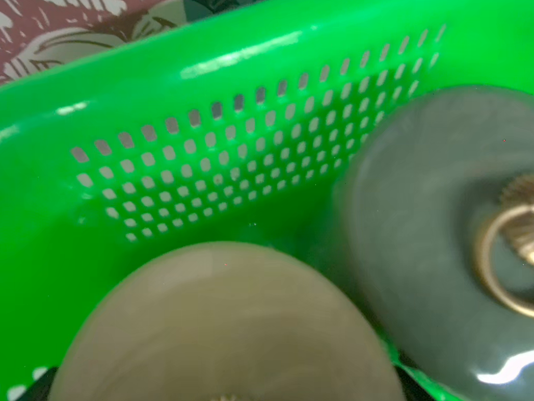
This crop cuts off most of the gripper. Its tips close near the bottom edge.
Q1. how far should the hand go to the side and up or down to be in front of the bright green basket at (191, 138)
A1. left 11mm and up 48mm

Q2. Going 90mm along the direction the fingers point: short of the bright green basket still?
A2. no

